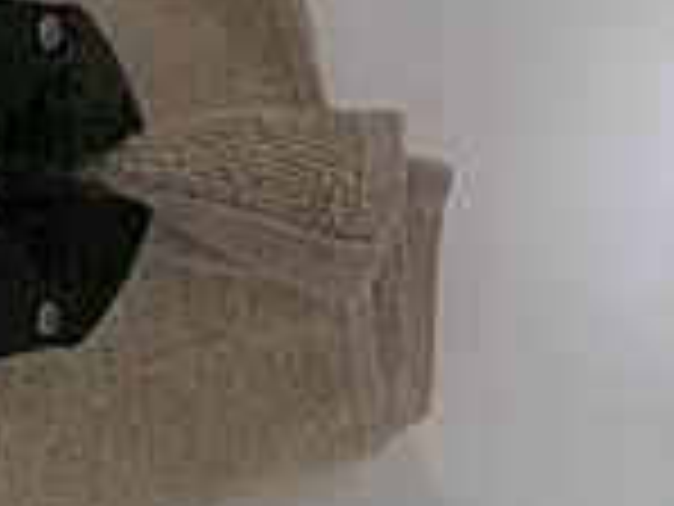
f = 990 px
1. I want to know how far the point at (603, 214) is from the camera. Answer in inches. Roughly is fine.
15 inches.
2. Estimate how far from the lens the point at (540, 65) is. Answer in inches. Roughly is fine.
16 inches.
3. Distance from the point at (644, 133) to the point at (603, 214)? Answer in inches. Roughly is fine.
2 inches.
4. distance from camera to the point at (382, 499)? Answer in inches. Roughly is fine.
13 inches.
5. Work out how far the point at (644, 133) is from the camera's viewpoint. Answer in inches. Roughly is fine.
16 inches.
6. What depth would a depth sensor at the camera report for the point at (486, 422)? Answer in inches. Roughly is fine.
14 inches.
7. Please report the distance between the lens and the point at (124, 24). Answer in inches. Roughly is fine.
14 inches.
